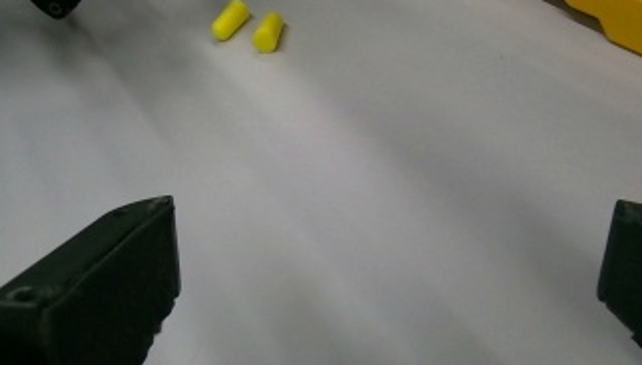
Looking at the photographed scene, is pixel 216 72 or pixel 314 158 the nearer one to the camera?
pixel 314 158

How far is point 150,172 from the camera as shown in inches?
7.59

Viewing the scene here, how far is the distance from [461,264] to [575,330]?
0.038m

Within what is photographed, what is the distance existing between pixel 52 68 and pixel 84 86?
33 millimetres

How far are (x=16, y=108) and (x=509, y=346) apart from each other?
0.850 ft

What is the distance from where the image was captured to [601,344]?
0.121 meters

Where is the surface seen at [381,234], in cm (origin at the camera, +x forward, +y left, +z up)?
(15.5, -2.2, -1.9)

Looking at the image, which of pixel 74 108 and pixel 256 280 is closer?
pixel 256 280

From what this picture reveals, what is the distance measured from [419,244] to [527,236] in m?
0.037

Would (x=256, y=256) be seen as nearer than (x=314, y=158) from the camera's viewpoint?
Yes

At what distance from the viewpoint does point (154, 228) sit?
0.265ft

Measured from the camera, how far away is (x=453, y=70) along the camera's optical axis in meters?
0.200

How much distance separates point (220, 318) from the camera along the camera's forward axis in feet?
0.482

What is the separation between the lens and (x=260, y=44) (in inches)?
8.93

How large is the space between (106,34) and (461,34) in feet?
0.685

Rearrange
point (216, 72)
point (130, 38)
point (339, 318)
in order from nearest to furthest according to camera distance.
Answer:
point (339, 318), point (216, 72), point (130, 38)

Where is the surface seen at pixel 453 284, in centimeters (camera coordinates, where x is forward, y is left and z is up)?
(14.0, -4.3, -3.3)

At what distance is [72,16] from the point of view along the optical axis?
0.949 feet

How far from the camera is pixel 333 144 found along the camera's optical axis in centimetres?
18.5

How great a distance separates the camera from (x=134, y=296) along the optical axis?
75 millimetres

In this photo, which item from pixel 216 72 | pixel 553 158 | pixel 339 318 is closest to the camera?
pixel 339 318

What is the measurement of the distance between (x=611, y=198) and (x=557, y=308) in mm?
49

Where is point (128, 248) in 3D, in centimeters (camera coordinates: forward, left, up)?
(7.3, 3.2, -1.1)
